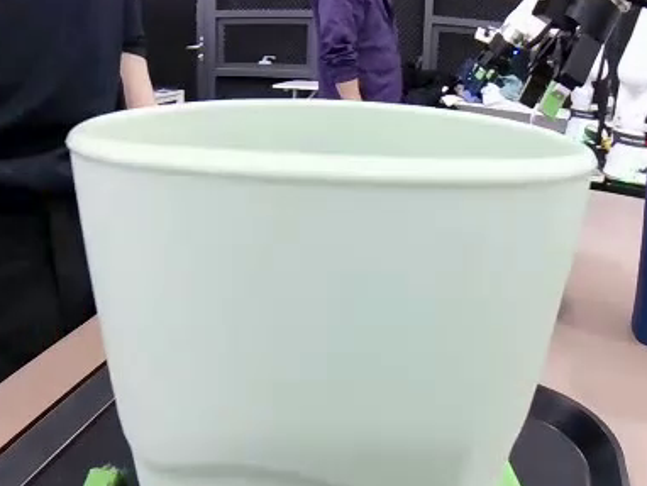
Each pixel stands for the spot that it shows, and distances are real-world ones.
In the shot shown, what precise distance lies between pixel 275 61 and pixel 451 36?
142.6 centimetres

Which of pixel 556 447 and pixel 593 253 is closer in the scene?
pixel 556 447

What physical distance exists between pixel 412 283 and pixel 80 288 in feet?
1.351

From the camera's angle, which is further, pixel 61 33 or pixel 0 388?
pixel 61 33

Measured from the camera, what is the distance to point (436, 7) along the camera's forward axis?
4431 mm

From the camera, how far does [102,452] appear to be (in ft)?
0.822

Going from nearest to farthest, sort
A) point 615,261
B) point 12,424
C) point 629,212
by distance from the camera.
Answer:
point 12,424 < point 615,261 < point 629,212

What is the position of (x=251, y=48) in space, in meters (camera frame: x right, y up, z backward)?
(-0.579, 1.616, -4.878)

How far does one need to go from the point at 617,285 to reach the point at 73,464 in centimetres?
45.1

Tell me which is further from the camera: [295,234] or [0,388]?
[0,388]

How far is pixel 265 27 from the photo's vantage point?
15.772ft

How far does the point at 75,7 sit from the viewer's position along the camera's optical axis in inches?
15.39

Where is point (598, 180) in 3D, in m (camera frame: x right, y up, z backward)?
(0.789, 0.193, -1.640)

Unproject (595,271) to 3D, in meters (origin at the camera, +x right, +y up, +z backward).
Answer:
(0.250, -0.022, -0.527)

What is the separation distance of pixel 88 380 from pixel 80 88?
22.2 centimetres

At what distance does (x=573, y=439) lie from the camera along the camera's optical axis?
0.908ft

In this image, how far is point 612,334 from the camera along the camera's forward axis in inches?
15.92

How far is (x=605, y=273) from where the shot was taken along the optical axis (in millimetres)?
522

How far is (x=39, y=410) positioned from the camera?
0.914ft

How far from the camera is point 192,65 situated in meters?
4.973

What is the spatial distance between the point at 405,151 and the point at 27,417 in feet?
0.807

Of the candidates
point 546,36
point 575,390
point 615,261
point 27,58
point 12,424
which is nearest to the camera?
point 12,424

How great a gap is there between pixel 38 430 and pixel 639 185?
1.782 meters
